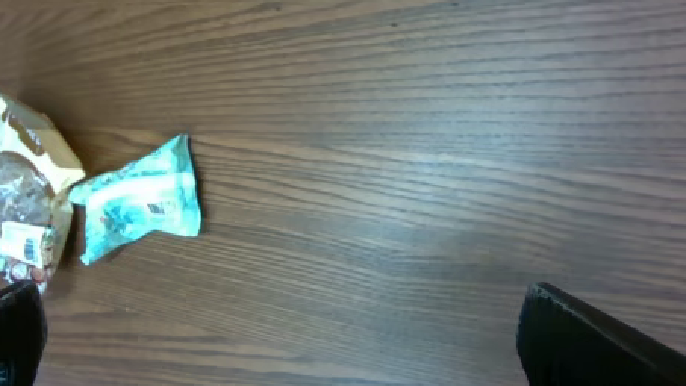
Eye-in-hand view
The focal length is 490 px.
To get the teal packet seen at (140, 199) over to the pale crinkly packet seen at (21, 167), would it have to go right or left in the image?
Left
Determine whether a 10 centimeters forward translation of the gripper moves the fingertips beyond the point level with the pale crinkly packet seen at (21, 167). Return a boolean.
False
